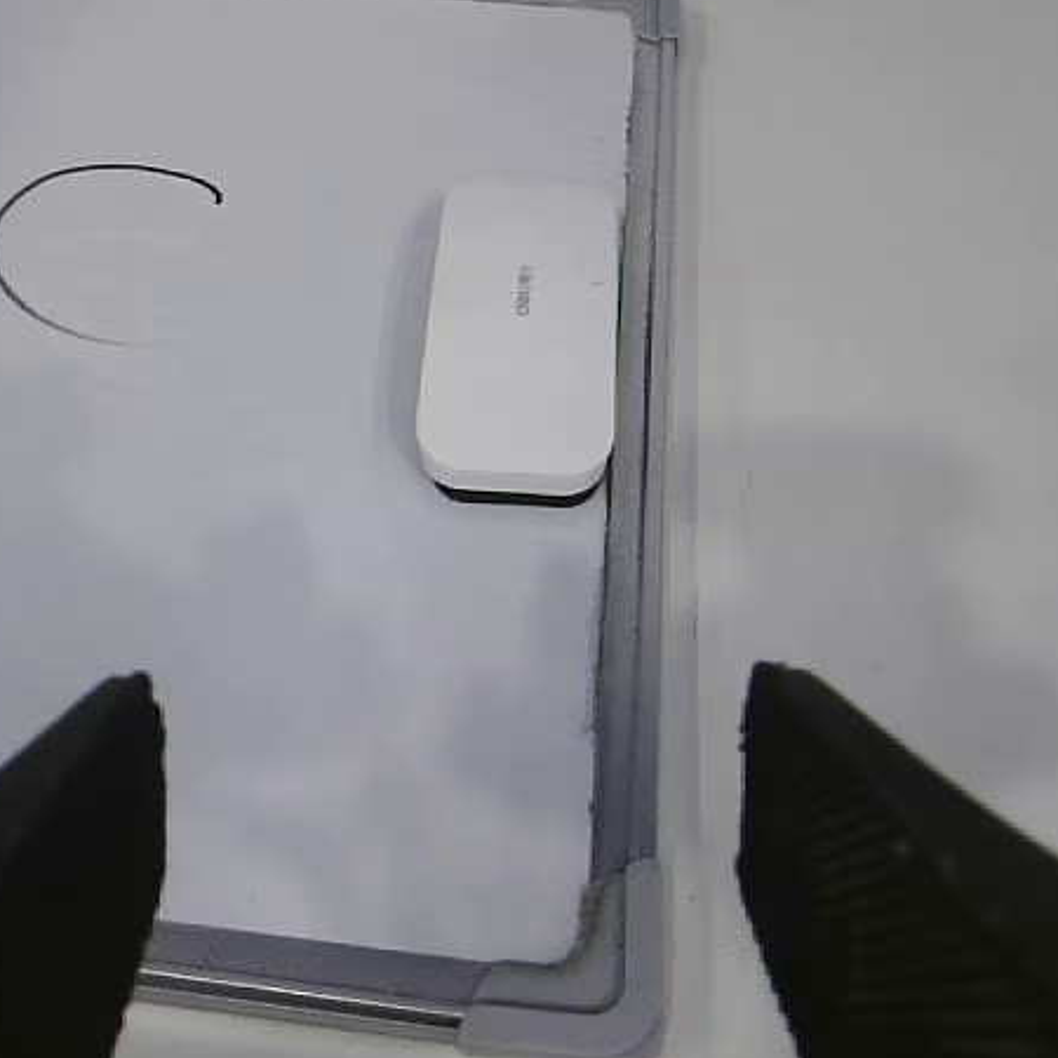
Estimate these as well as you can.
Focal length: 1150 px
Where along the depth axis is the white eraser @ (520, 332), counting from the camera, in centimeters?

38.3 cm

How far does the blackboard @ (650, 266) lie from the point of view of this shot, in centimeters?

42.9 cm

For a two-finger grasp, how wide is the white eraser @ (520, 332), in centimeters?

6.4 cm

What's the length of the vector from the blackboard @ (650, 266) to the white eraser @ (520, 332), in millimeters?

75 mm

